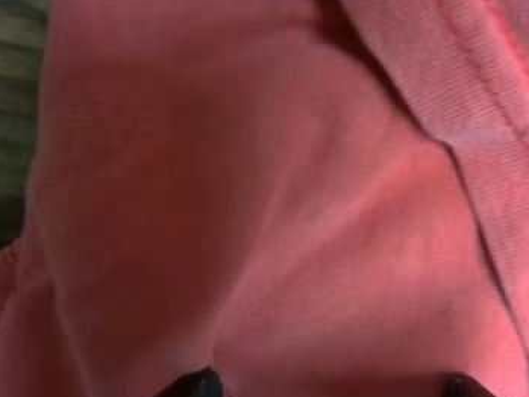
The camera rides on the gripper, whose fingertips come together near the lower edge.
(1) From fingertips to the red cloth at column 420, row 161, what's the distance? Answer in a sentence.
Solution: From the fingertips, the distance to the red cloth at column 420, row 161 comes to 4.8 cm.
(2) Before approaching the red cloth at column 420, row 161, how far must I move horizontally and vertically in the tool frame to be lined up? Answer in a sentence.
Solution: The sideways and vertical offset from the gripper's axis to the red cloth at column 420, row 161 is 1.7 cm right and 4.0 cm up.
